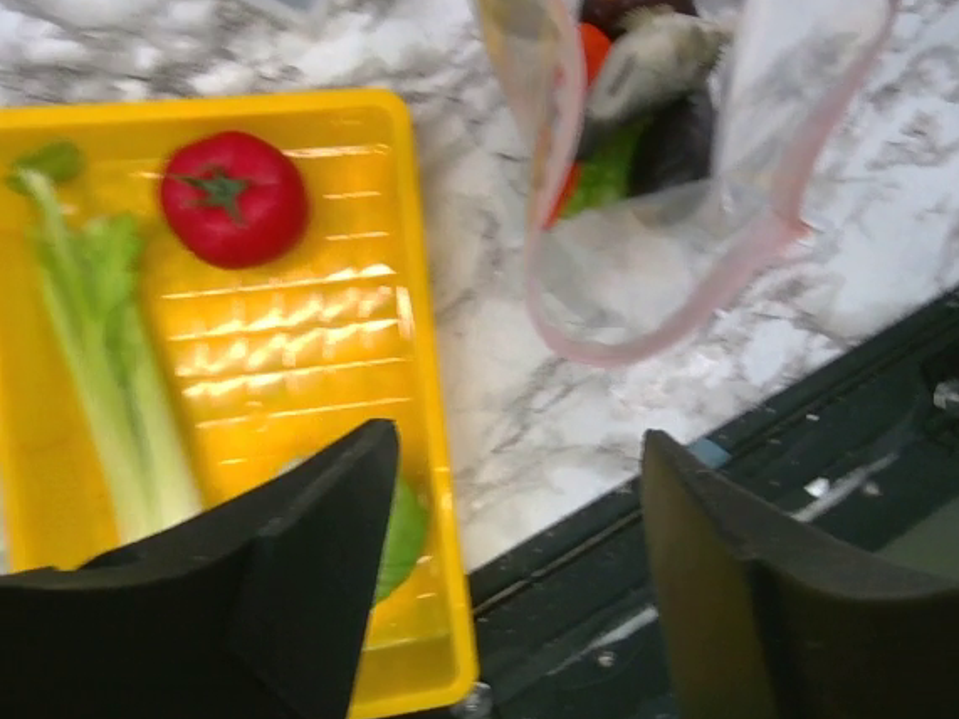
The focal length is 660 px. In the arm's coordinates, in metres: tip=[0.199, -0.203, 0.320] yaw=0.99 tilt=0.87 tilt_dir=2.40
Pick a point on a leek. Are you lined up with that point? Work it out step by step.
Leek: at (106, 356)
Going straight down, the gripper lands at: (450, 383)
Offset right in the image ≈ -0.207 m
Offset up in the image ≈ 0.018 m
Image right, in the arm's axes = (cos(yaw), sin(yaw)) = (cos(0.99), sin(0.99)) = (0.549, 0.836)
Image up, in the arm's axes = (-sin(yaw), cos(yaw)) = (-0.836, 0.549)
Move = offset right × image right + offset up × image up = -0.207 × (0.549, 0.836) + 0.018 × (-0.836, 0.549) = (-0.129, -0.163) m
Target = tip + move = (0.199, -0.203) + (-0.129, -0.163) = (0.070, -0.366) m
Distance to move = √((-0.129)² + (-0.163)²) = 0.208 m
Lined up (within 0.02 m)? 0.208 ≥ 0.02, so no
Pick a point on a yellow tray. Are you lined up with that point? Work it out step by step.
Yellow tray: at (424, 388)
Going straight down, the gripper lands at: (450, 383)
Offset right in the image ≈ -0.019 m
Offset up in the image ≈ 0.000 m
Image right, in the arm's axes = (cos(yaw), sin(yaw)) = (cos(0.99), sin(0.99)) = (0.549, 0.836)
Image up, in the arm's axes = (-sin(yaw), cos(yaw)) = (-0.836, 0.549)
Move = offset right × image right + offset up × image up = -0.019 × (0.549, 0.836) + 0.000 × (-0.836, 0.549) = (-0.010, -0.016) m
Target = tip + move = (0.199, -0.203) + (-0.010, -0.016) = (0.189, -0.219) m
Distance to move = √((-0.010)² + (-0.016)²) = 0.019 m
Lined up (within 0.02 m)? 0.019 < 0.02, so yes
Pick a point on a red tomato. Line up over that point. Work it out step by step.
Red tomato: at (232, 199)
Going straight down, the gripper lands at: (450, 383)
Offset right in the image ≈ -0.122 m
Offset up in the image ≈ 0.106 m
Image right, in the arm's axes = (cos(yaw), sin(yaw)) = (cos(0.99), sin(0.99)) = (0.549, 0.836)
Image up, in the arm's axes = (-sin(yaw), cos(yaw)) = (-0.836, 0.549)
Move = offset right × image right + offset up × image up = -0.122 × (0.549, 0.836) + 0.106 × (-0.836, 0.549) = (-0.156, -0.044) m
Target = tip + move = (0.199, -0.203) + (-0.156, -0.044) = (0.043, -0.247) m
Distance to move = √((-0.156)² + (-0.044)²) = 0.162 m
Already lined up (within 0.02 m)? 0.162 ≥ 0.02, so no
